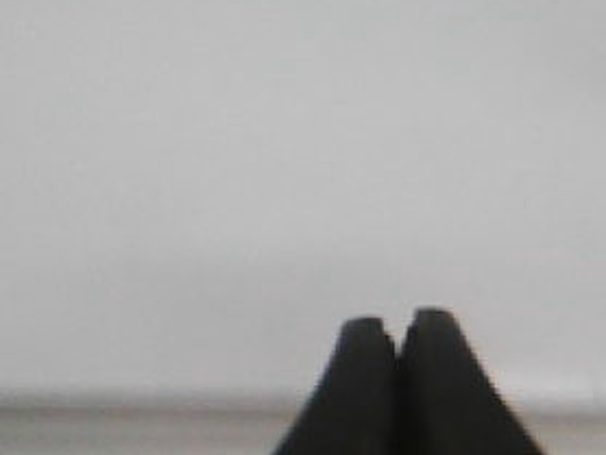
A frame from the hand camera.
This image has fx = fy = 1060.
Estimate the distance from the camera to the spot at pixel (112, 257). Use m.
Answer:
0.247
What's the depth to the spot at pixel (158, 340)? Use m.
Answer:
0.243
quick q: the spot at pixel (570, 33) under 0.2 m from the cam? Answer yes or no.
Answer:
no
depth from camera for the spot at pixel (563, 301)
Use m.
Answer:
0.235
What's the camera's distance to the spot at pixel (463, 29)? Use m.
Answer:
0.247
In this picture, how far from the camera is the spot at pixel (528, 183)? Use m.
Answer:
0.240
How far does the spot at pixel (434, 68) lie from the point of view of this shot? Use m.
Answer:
0.246
